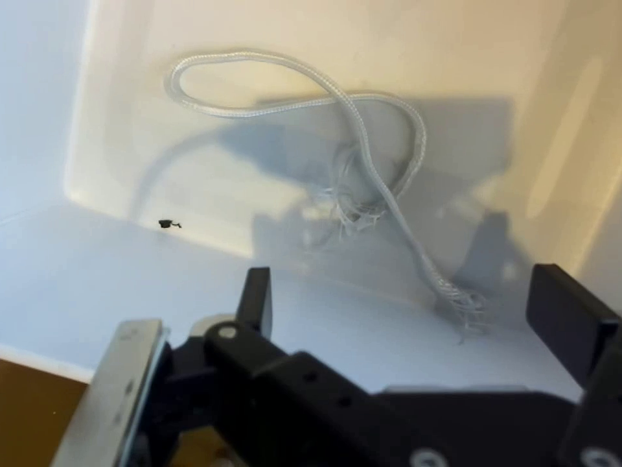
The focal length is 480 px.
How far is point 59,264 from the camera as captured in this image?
9.81 inches

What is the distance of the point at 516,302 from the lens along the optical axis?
329 millimetres

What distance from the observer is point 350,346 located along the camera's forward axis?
260 mm

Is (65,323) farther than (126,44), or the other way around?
(126,44)

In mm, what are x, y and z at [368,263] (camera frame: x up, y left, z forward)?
(-20, -40, 328)

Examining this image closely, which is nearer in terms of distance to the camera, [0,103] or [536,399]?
[536,399]

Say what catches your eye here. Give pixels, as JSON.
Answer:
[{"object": "frayed cord", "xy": [363, 144]}]

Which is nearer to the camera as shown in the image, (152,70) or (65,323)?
(65,323)

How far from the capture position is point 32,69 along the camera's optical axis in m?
0.265

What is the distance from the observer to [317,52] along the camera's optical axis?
0.294m

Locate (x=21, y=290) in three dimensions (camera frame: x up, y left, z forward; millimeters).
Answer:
(-26, 132, 218)

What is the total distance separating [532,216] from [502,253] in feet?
0.104

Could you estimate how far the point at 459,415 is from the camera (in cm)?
8.6

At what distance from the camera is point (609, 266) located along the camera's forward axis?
302mm

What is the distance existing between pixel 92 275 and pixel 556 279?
21.6cm

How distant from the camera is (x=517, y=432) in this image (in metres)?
0.081

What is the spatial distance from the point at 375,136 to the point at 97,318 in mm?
193

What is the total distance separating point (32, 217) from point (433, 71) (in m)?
0.259
